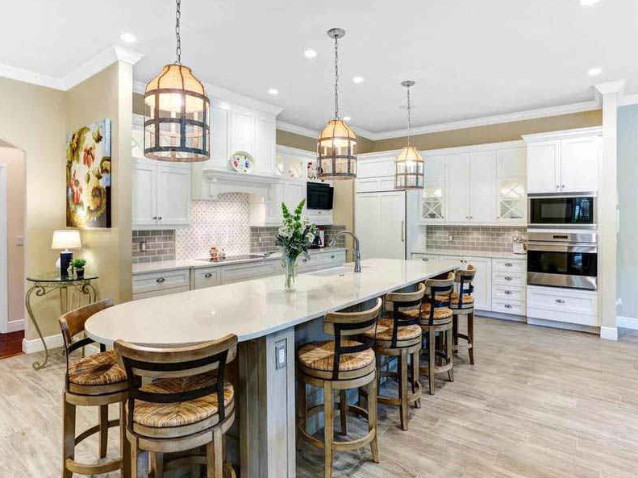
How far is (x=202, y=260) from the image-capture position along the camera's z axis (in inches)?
196

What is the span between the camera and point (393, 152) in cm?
651

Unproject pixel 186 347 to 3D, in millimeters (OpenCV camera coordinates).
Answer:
(-561, 458, 1691)

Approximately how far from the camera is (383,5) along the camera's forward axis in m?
3.00

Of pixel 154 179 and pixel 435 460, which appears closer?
pixel 435 460

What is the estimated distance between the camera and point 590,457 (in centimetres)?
247

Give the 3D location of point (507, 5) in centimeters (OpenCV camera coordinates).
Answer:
(141, -175, 301)

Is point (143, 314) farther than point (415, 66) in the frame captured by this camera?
No

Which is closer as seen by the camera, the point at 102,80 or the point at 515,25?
the point at 515,25

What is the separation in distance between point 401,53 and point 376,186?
304 centimetres

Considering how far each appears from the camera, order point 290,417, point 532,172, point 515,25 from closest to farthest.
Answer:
point 290,417
point 515,25
point 532,172

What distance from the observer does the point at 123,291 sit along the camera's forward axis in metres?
3.83

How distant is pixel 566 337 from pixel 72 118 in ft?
21.0

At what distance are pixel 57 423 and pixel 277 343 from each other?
2.01 m

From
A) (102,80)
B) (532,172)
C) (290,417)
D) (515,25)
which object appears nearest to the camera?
(290,417)

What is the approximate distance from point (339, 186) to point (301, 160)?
36.2 inches

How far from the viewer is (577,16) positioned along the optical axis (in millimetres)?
3195

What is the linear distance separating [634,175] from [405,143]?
11.0ft

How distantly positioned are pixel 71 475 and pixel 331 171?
2.63m

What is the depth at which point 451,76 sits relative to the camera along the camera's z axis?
14.7 feet

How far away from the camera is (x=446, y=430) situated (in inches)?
109

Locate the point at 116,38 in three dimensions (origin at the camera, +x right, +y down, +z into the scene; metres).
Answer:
(-1.78, -1.76, 3.50)

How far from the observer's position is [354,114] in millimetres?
6103
